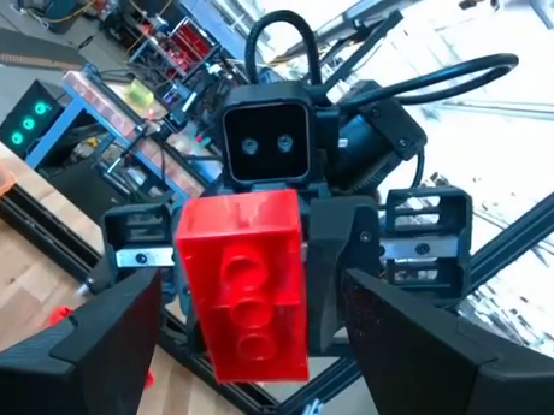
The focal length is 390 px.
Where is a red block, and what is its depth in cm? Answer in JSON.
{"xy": [237, 235], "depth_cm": 10.1}
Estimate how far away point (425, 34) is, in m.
3.653
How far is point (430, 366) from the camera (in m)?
0.069
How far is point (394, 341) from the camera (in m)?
0.079
